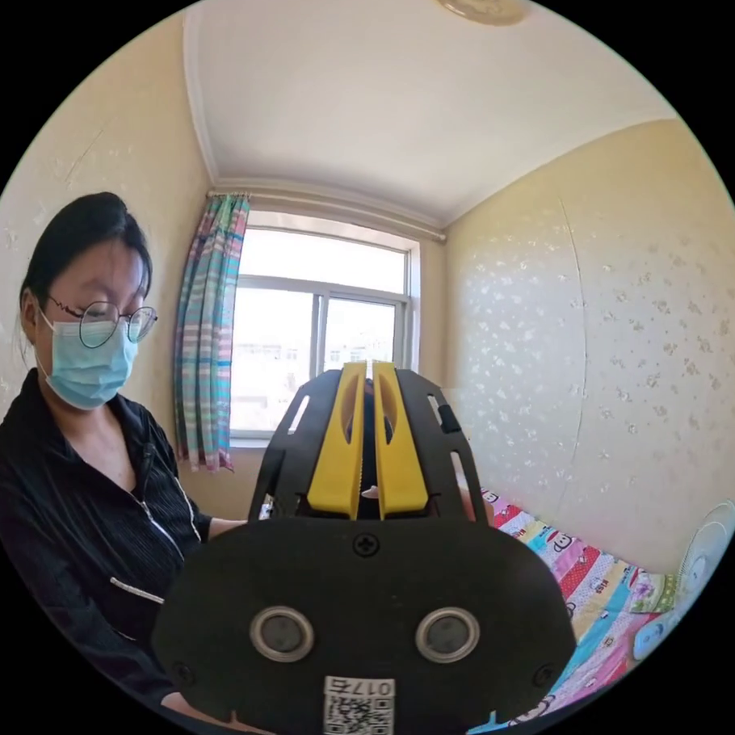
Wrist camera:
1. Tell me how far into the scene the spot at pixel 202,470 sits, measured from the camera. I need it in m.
1.440 metres.
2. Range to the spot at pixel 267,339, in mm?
1773 millimetres.
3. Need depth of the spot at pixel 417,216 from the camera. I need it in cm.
197.5 centimetres.
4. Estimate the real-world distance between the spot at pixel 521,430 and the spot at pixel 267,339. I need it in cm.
204.8 centimetres.
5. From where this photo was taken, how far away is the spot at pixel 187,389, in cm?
126.7 centimetres.
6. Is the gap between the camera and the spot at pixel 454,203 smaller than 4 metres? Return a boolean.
True
